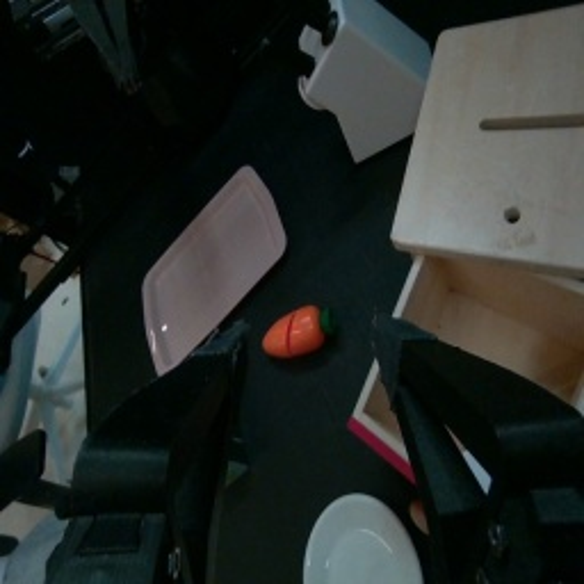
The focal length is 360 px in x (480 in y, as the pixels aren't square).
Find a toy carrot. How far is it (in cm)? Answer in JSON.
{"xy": [297, 334], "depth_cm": 35.5}
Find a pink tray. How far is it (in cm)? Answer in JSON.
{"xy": [211, 268], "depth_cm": 48.9}
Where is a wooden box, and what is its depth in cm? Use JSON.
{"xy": [507, 160], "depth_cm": 22.8}
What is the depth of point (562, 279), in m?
0.202
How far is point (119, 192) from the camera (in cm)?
67.7
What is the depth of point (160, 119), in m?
0.595
